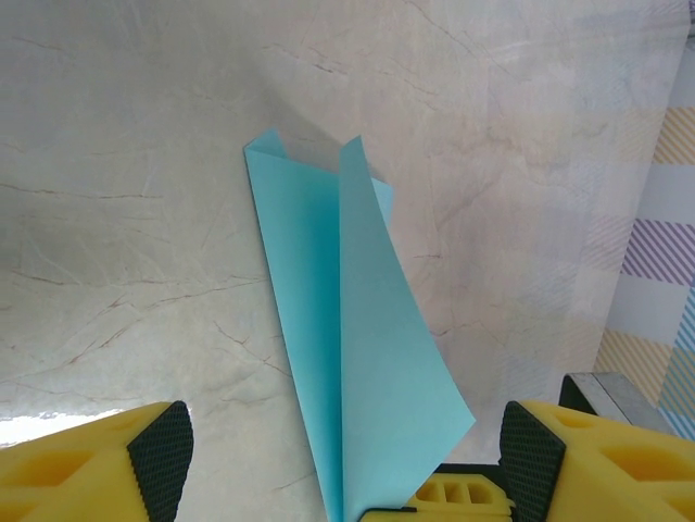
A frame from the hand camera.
[request] distance from camera to the spot at pixel column 489, row 32?
[reply] Approx. 23.6 cm.
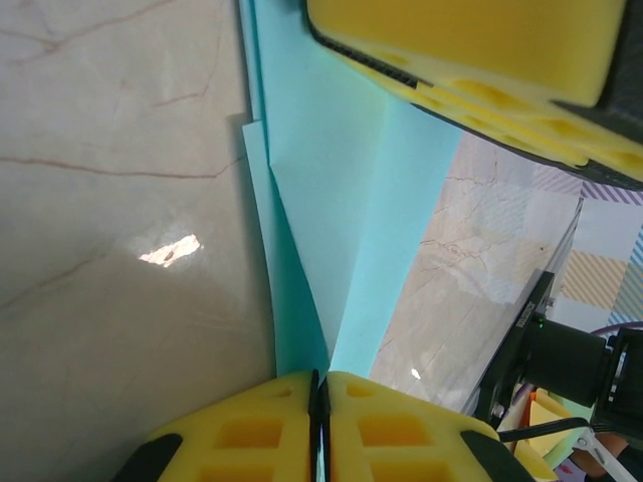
[request] distance from camera to the spot at pixel column 343, row 374?
[reply] Approx. 8.5 cm.
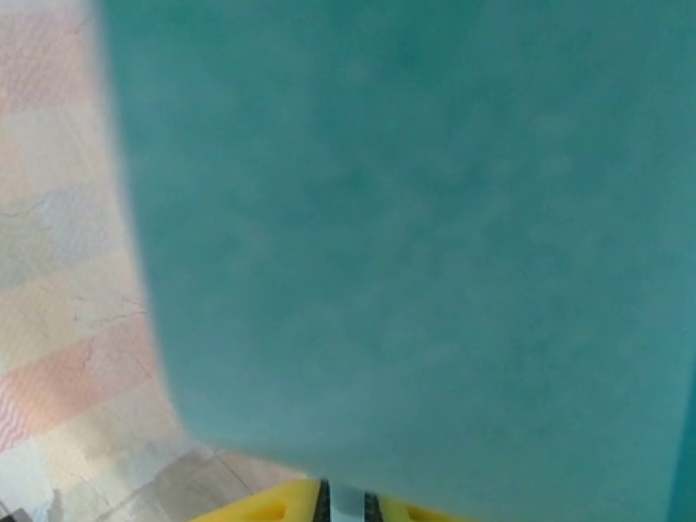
[request] distance from camera to the spot at pixel column 688, row 363?
[reply] Approx. 5.0 cm.
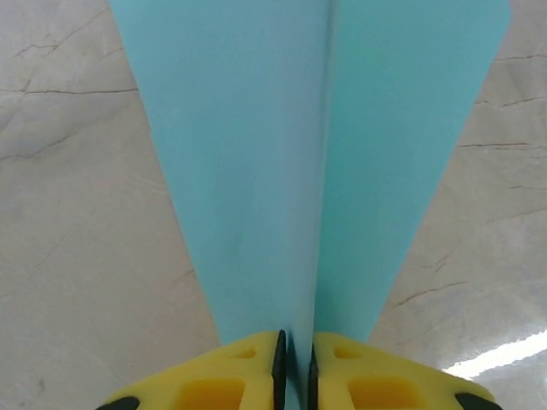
[request] distance from camera to the spot at pixel column 372, row 354?
[reply] Approx. 7.7 cm.
